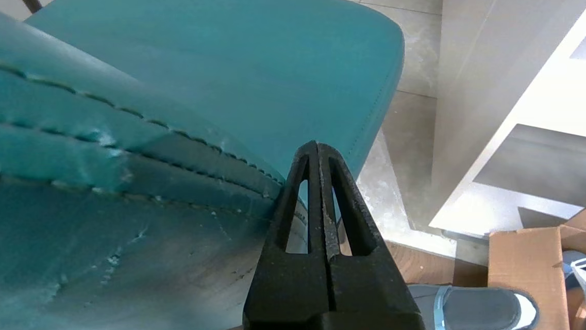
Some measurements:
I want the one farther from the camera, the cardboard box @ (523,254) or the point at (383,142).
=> The point at (383,142) is the farther one.
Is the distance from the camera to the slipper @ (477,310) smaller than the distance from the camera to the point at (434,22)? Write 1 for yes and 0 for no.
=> 1
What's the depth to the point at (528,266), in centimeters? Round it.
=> The depth is 65 cm.
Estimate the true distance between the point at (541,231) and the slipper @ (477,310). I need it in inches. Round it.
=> Approximately 8 in.
